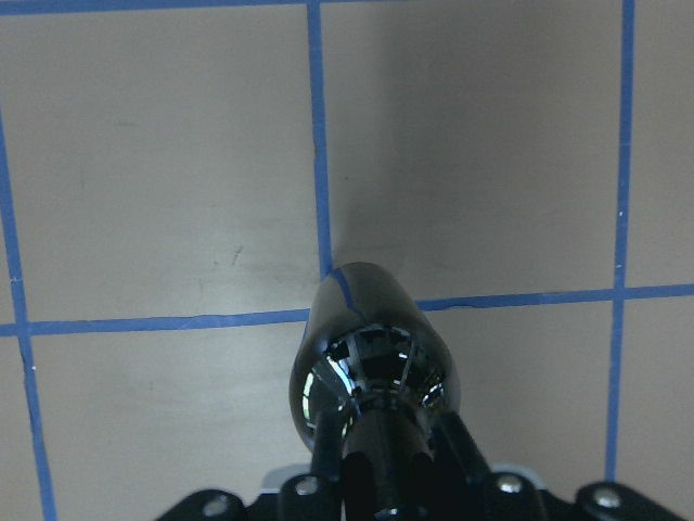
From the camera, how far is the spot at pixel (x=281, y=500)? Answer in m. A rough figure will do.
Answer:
0.11 m.
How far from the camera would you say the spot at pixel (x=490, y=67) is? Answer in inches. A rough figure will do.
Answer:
15 in.
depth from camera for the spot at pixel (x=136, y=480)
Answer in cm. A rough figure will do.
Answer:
42 cm.
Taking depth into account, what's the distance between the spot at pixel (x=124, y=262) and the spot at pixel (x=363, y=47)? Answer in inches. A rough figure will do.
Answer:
10 in.
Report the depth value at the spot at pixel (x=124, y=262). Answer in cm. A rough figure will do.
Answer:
39 cm.
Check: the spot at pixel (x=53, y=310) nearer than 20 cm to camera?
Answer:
Nope.
